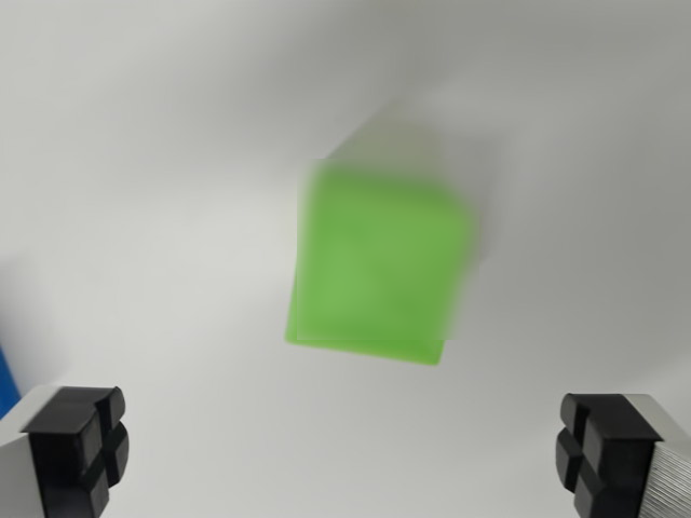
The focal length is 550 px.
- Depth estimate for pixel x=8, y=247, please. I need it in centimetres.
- 22.7 centimetres
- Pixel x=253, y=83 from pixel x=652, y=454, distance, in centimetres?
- 17.7 centimetres
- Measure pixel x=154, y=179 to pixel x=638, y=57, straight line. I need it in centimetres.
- 19.0 centimetres
